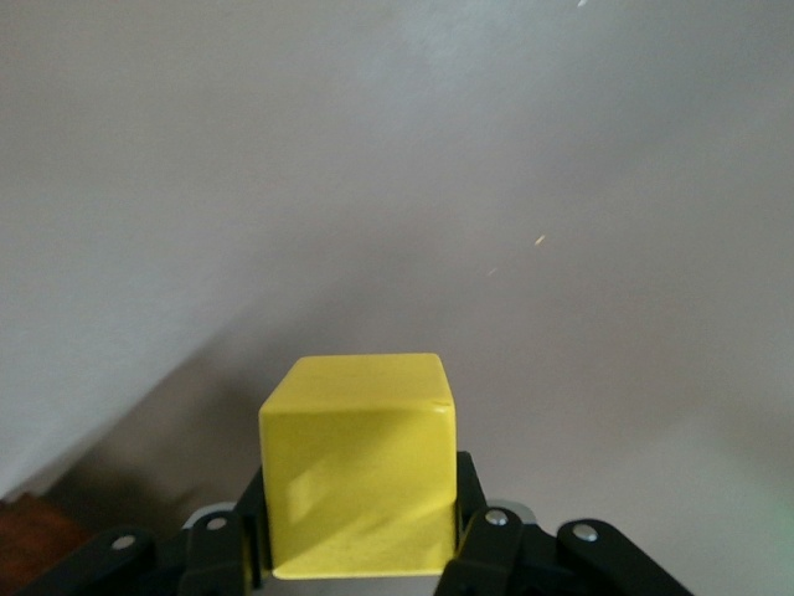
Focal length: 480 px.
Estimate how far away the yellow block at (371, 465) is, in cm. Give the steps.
Real span ≈ 4.8 cm
Endpoints: (264, 468), (454, 463)
Apparent span = sqrt((454 - 264)^2 + (468 - 463)^2) = 190 px
Distance from the camera = focal length * real span / apparent span = 480 * 4.8 / 190 = 12.1 cm
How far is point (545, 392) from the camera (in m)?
0.424
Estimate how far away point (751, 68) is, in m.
0.355
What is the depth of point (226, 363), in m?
0.404
